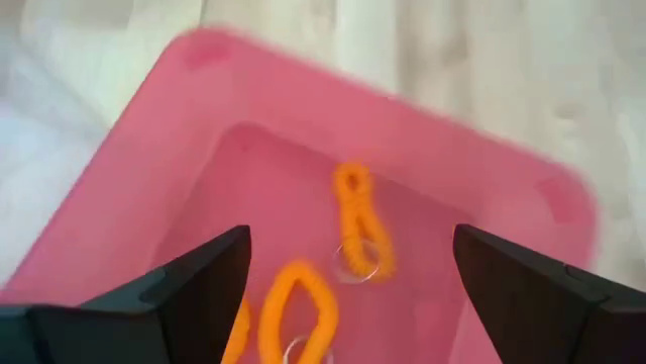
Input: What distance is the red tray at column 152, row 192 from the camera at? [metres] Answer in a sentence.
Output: In this image, the depth of the red tray at column 152, row 192 is roughly 0.19 m.
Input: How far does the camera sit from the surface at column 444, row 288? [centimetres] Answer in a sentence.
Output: The range from the camera to the surface at column 444, row 288 is 18 cm.
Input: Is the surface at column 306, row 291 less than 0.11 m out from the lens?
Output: No.
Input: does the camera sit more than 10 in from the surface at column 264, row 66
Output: No.
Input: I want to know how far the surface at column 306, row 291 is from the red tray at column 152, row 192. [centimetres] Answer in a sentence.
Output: The estimated distance from the red tray at column 152, row 192 to the surface at column 306, row 291 is 10 cm.
